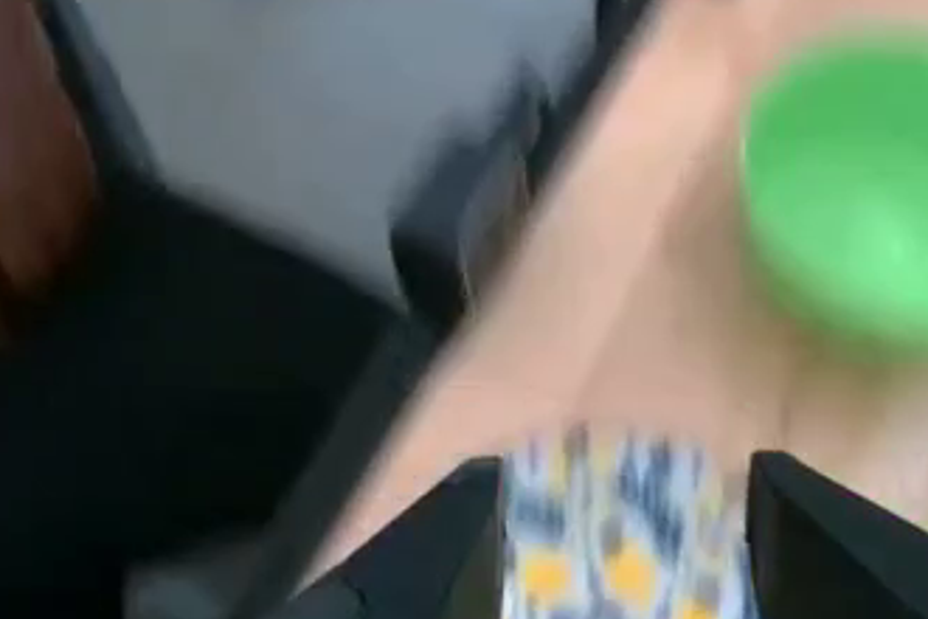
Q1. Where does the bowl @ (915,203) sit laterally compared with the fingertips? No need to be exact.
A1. 5 inches to the right

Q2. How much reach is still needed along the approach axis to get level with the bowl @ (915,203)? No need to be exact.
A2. 10 inches

